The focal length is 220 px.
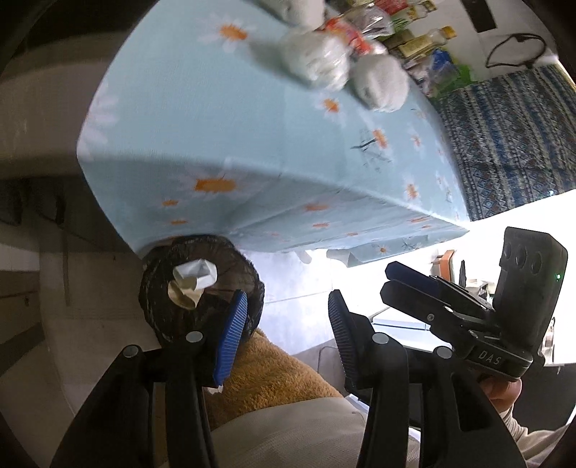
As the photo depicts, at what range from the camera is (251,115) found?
0.11m

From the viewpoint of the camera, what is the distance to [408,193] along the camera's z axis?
22.4cm

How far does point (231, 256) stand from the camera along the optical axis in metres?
0.46

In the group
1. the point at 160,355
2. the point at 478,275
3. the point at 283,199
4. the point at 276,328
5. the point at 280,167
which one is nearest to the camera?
the point at 160,355

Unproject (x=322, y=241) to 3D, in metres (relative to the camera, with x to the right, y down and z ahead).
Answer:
(0.073, 0.002, 0.478)

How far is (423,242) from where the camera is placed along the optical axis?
668 mm

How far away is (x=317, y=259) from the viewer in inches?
51.55

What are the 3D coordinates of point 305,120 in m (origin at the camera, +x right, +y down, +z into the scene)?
(0.011, -0.083, 0.137)

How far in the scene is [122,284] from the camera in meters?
0.67

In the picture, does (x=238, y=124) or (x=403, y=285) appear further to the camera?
(x=403, y=285)

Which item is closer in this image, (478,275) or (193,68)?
(193,68)

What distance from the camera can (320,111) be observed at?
150mm

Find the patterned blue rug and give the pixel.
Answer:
(511,137)

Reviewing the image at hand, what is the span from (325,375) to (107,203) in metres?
1.46

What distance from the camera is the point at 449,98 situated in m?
0.56

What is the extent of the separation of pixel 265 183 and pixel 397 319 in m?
1.62

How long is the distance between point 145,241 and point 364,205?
0.32 meters

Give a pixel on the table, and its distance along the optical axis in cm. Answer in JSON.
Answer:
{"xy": [252, 144], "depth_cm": 11.1}

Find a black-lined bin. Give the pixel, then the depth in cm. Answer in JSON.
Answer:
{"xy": [202, 288], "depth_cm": 45.7}

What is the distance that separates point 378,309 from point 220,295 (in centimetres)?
146.6
